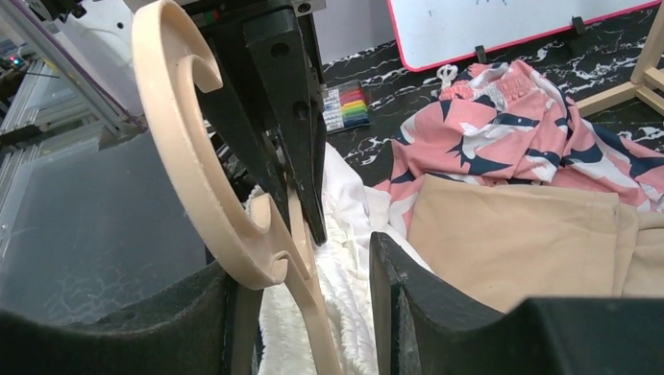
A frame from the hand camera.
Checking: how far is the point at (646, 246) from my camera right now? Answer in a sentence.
Relative to the camera, the point at (646, 246) sits at a depth of 41.1 cm.
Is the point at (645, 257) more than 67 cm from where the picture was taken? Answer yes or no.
No
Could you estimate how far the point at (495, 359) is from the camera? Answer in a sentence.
The point at (495, 359) is at a depth of 4.2 cm.
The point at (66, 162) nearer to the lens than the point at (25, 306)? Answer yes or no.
No
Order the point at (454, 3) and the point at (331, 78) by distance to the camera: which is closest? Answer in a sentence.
Looking at the point at (454, 3) and the point at (331, 78), what sits nearer the lens is the point at (454, 3).
